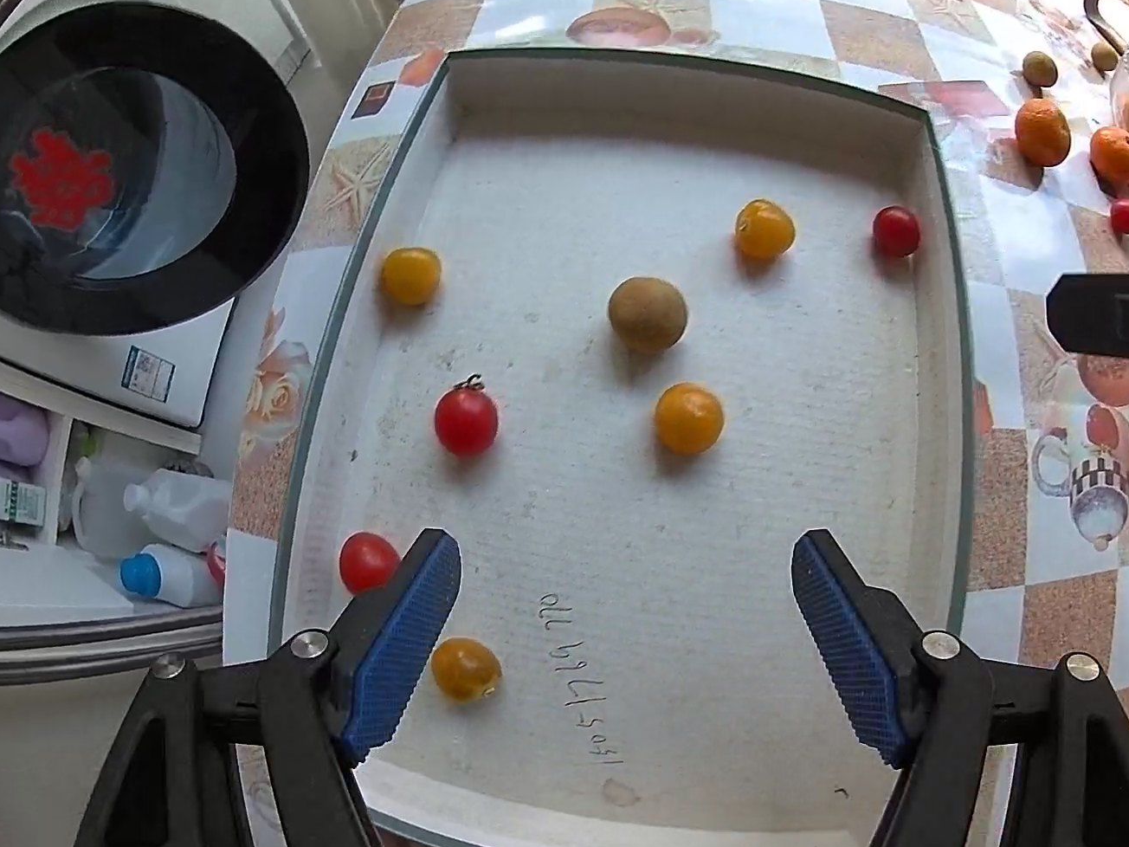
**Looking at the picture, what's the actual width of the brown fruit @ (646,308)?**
2.4 cm

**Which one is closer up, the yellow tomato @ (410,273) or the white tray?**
the yellow tomato

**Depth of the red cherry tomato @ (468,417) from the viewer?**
15.8 cm

